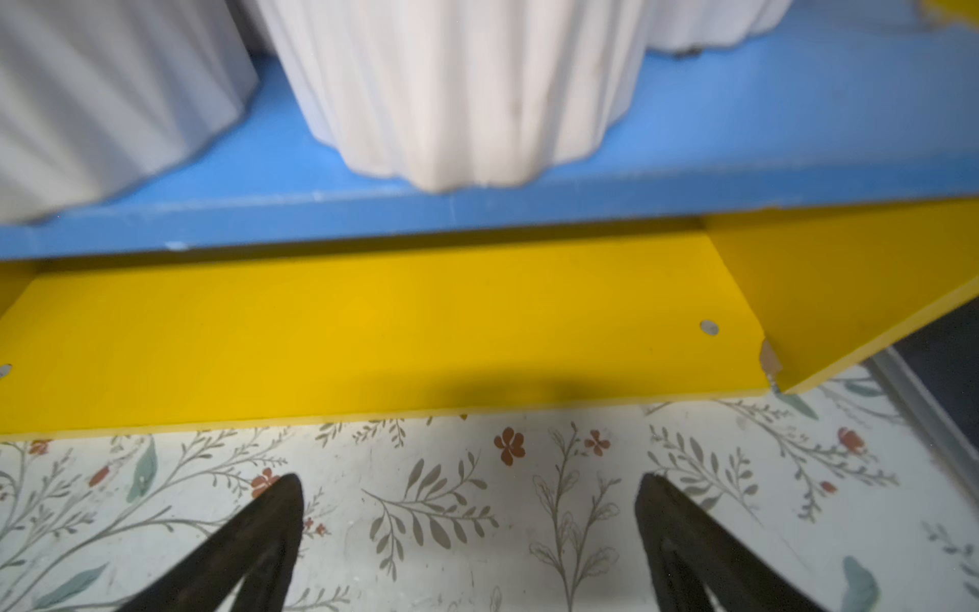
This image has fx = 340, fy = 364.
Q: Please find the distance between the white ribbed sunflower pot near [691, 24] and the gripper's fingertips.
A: About 14.0 cm.
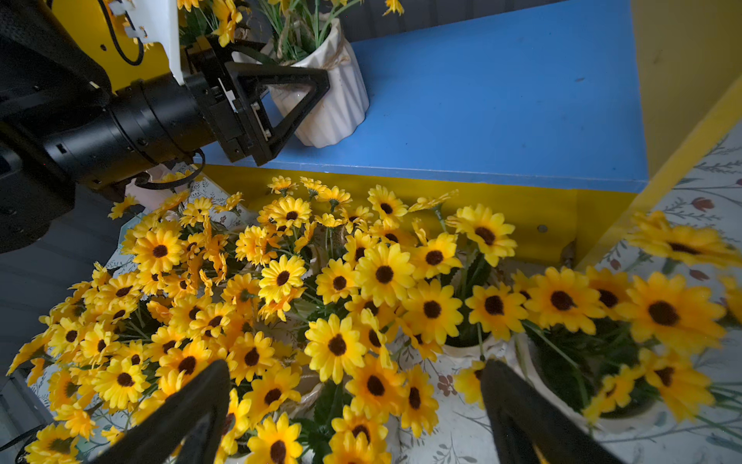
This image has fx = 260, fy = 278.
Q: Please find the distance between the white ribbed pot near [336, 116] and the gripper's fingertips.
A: About 22.5 cm.
